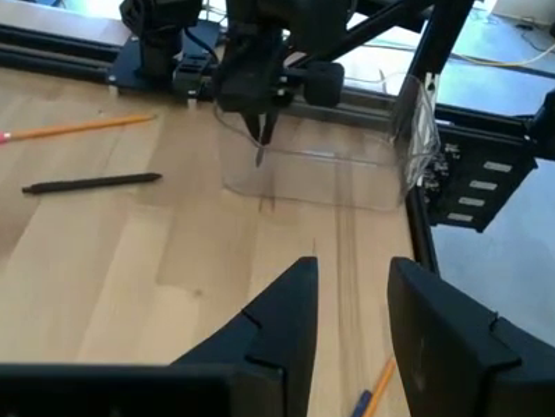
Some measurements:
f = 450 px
Would the blue stick at x=363, y=400 be cut away before the middle if you cropped the photo bit by bit from its left side? Answer: no
Within the frame, could more equal-width items be lined up side by side to the right of the blue stick at x=363, y=400 than to its left? Answer: no
